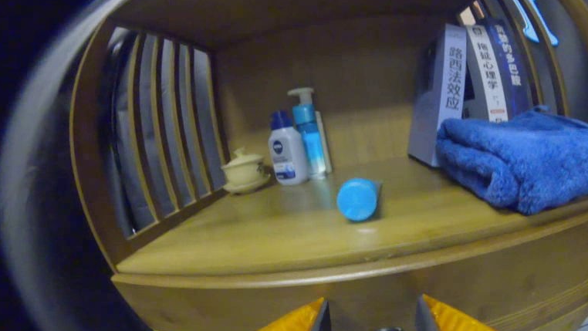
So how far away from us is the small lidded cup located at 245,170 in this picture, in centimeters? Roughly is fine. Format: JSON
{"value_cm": 42}

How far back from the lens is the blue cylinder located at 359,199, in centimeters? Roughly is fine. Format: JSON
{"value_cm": 19}

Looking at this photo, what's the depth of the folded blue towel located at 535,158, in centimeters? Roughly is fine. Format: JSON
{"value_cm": 10}

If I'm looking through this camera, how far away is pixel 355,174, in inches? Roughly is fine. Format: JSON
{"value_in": 15}

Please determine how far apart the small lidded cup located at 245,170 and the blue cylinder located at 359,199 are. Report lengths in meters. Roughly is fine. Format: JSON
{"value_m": 0.27}

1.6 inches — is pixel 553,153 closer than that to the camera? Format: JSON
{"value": false}

